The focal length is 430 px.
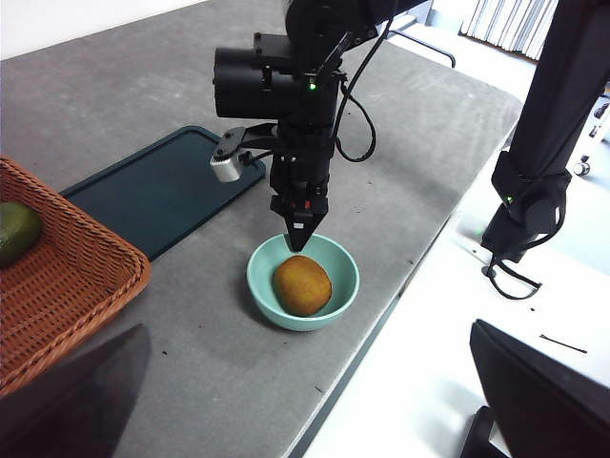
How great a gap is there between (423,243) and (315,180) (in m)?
0.239

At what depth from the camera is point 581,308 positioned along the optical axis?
1.789ft

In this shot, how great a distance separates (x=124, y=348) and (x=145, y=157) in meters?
0.572

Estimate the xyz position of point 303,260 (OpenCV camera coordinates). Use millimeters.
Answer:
(-10, 35, 492)

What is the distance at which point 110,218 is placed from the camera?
1.766 feet

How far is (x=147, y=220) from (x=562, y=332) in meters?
0.521

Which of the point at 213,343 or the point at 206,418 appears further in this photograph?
the point at 213,343

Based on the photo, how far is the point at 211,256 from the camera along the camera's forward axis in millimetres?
527

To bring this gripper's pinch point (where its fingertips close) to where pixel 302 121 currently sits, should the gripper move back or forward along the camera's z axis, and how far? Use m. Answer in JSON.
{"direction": "forward", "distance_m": 0.257}

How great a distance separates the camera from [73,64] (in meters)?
0.780

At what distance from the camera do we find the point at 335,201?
628 millimetres

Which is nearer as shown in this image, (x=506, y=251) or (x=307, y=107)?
(x=307, y=107)

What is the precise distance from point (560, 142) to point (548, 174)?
3.9 cm

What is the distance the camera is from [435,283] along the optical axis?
0.545 m

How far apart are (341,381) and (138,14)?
2.956 ft

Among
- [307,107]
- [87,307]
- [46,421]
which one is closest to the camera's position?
[46,421]

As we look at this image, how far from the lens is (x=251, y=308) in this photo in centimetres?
48.4

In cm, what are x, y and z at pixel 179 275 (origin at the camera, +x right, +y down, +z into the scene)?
(-15.3, 5.3, 50.0)

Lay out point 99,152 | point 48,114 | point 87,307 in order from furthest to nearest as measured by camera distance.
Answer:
point 48,114 > point 99,152 > point 87,307

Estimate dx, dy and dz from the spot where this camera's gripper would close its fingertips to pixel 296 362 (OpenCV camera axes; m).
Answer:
(-0.017, 0.107, 0.324)

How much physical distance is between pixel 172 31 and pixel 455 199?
69.3cm

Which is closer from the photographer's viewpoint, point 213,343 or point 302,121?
point 302,121

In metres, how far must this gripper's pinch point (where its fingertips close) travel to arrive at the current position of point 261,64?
0.287

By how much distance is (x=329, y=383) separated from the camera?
1.432 ft

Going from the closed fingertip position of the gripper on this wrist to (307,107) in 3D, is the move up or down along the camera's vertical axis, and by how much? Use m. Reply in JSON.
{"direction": "up", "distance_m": 0.134}

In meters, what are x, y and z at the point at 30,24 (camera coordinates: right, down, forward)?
(-0.501, -0.366, 0.769)

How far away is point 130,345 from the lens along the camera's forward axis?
0.361 feet
